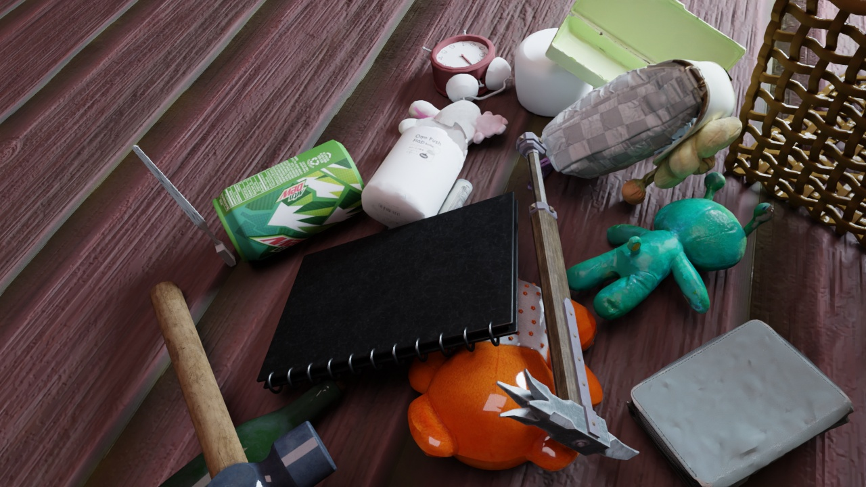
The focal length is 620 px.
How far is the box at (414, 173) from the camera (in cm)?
65.9
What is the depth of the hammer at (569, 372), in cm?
51.1
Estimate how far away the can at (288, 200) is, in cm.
65.5
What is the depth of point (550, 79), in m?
0.70
